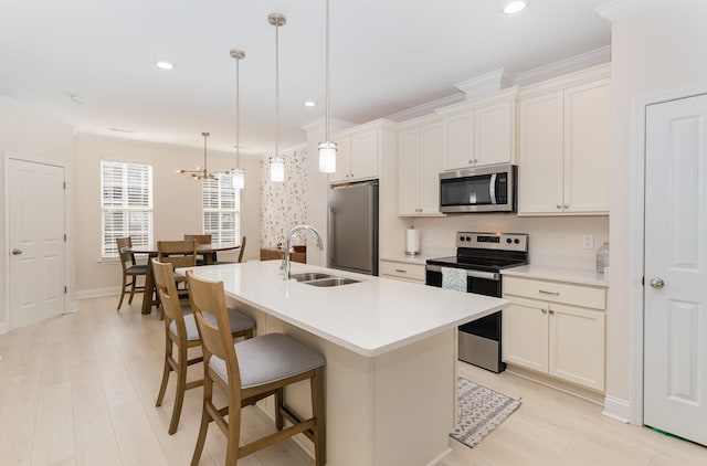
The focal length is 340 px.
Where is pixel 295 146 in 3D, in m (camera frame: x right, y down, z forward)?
(-1.06, -1.58, 6.30)

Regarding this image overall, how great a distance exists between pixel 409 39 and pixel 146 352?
3.62 m

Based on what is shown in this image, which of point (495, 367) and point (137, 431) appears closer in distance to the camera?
point (137, 431)

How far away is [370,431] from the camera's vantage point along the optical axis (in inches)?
57.6

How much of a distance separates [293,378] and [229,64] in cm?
269

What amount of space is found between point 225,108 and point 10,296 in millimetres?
3305

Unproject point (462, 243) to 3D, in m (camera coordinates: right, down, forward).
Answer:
(1.14, 0.11, 3.63)

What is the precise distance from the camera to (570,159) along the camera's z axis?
8.70ft

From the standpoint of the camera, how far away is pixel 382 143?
3865mm

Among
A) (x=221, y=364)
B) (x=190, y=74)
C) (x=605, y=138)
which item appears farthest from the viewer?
(x=190, y=74)

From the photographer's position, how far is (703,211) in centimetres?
188

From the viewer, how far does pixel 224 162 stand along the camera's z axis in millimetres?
6891

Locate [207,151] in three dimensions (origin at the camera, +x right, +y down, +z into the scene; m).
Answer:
(-2.83, -1.57, 6.68)

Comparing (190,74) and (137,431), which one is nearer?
(137,431)

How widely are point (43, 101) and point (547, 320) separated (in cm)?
557

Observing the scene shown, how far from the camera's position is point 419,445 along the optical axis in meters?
1.69

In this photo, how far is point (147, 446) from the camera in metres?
1.94

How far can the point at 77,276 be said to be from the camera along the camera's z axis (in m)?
5.52

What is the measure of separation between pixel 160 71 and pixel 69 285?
11.4ft

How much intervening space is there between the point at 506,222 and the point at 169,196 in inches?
222

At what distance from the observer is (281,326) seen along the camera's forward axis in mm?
2027

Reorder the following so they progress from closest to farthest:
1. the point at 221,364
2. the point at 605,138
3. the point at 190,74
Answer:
the point at 221,364
the point at 605,138
the point at 190,74

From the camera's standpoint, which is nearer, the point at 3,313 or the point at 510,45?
the point at 510,45
